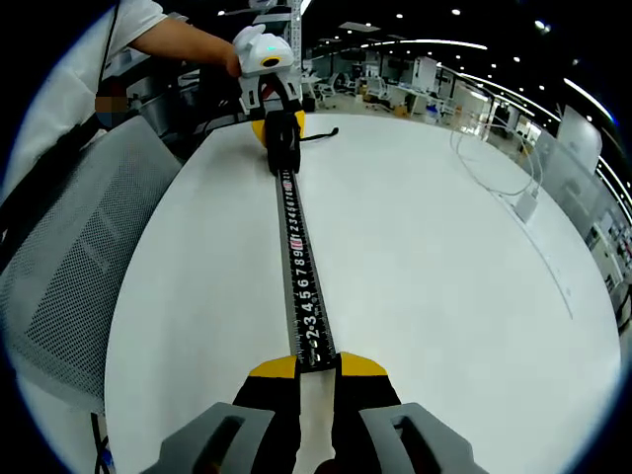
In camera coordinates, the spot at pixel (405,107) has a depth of 329.9 centimetres.
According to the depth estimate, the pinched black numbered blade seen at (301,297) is 14.5 centimetres from the camera.
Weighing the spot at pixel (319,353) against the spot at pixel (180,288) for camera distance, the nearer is the spot at pixel (319,353).
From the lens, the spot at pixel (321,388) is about 11.6 centimetres away.
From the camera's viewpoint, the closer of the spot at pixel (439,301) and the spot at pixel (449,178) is the spot at pixel (439,301).
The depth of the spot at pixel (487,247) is 20.1 centimetres.
